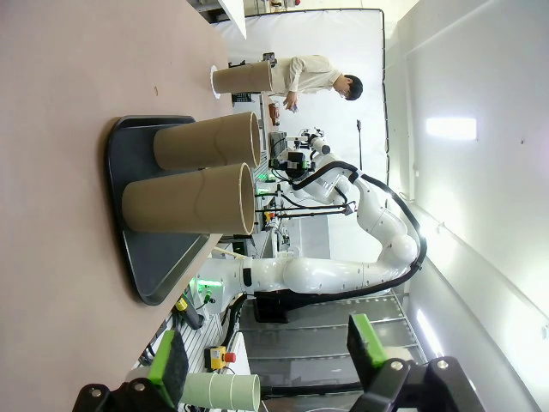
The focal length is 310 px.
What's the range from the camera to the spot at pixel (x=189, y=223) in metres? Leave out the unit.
0.35
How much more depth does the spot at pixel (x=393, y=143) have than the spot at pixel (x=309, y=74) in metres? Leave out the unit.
1.73
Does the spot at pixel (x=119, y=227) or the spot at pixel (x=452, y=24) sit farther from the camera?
spot at pixel (x=452, y=24)
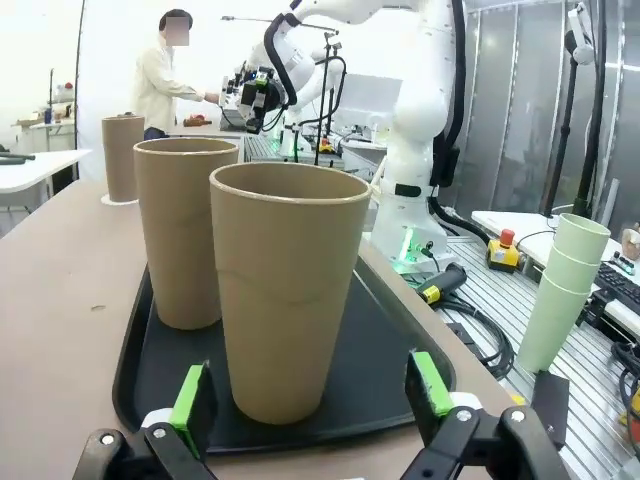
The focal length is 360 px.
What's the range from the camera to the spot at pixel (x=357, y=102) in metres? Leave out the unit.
2.16
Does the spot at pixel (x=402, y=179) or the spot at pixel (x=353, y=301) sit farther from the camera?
spot at pixel (x=402, y=179)
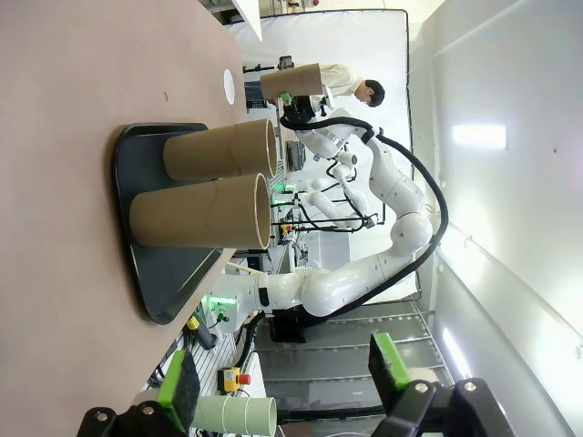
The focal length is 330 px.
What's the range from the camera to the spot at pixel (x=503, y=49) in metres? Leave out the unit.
2.11
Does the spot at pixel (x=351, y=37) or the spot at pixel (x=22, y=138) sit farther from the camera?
spot at pixel (x=351, y=37)
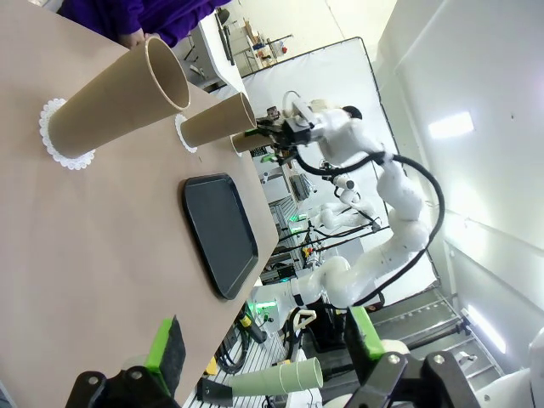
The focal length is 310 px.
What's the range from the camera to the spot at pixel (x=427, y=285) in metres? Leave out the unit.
3.74
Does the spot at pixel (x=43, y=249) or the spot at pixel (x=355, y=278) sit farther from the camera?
spot at pixel (x=355, y=278)
